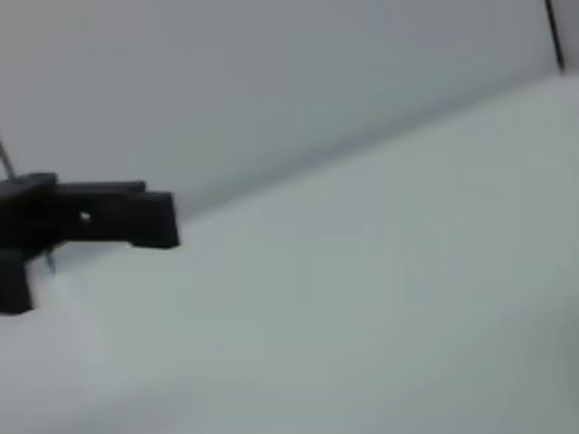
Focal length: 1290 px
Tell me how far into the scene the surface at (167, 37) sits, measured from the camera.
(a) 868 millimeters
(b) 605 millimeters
(a)
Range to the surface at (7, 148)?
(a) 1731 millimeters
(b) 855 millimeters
(b)
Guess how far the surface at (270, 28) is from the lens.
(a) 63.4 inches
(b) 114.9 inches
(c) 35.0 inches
(c)
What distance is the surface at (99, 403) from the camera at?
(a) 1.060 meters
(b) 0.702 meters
(b)
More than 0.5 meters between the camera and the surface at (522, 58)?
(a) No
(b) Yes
(b)
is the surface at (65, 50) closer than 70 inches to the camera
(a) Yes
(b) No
(a)
